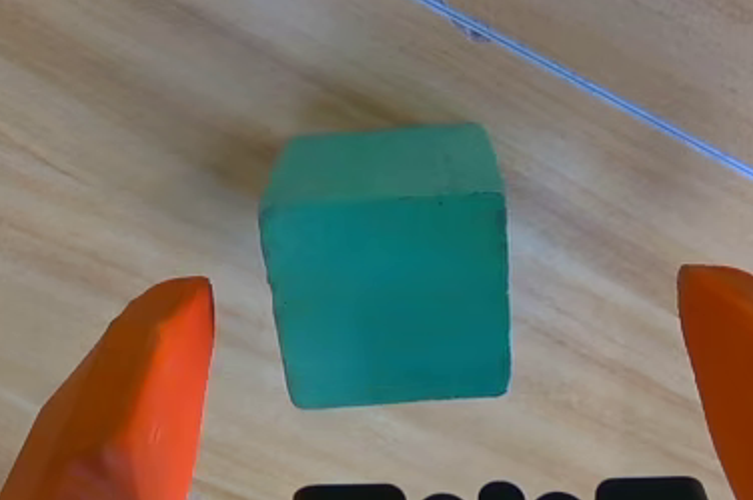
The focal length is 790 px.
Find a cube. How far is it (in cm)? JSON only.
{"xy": [387, 267], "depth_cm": 13.2}
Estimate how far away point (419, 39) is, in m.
0.155
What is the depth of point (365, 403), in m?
0.143
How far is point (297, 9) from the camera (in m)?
0.153
